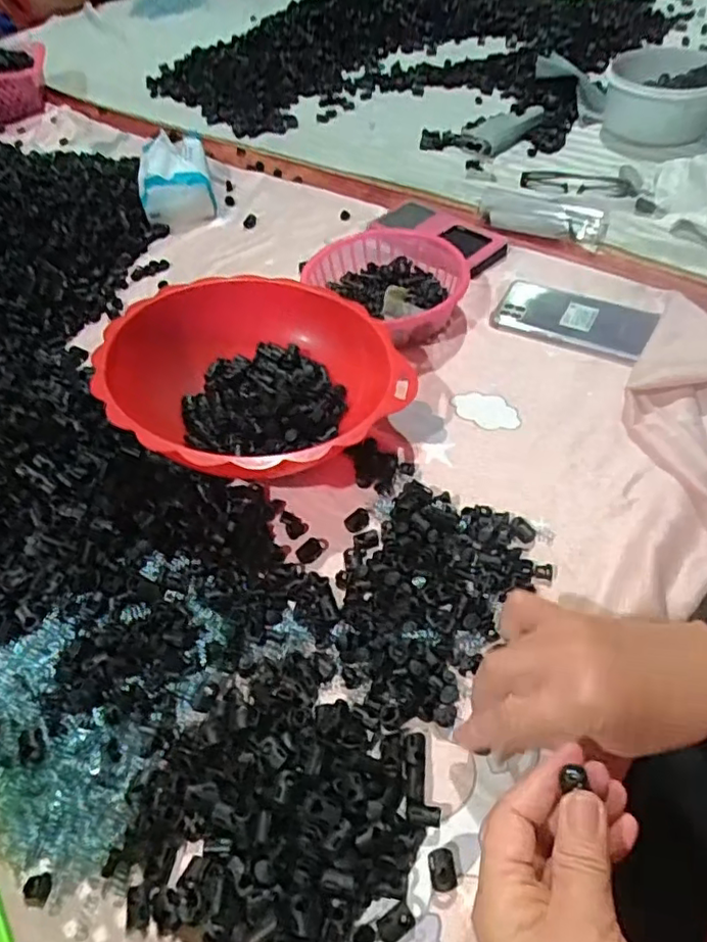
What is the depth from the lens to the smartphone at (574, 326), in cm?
63.6
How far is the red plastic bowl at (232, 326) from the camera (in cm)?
54.3
